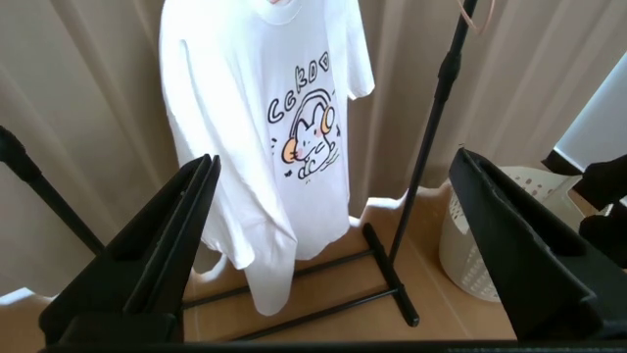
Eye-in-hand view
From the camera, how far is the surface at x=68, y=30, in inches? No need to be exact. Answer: About 22 in from the camera.
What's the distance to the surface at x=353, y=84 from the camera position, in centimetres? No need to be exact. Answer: I'd estimate 71 cm.
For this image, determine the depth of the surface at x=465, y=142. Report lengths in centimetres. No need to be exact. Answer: It's about 122 cm away.
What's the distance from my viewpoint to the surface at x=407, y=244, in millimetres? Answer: It's roughly 1279 mm from the lens.
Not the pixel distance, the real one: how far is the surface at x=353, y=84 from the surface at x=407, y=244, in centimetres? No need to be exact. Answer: They're about 79 cm apart.
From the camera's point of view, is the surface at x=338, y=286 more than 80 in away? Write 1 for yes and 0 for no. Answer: 0
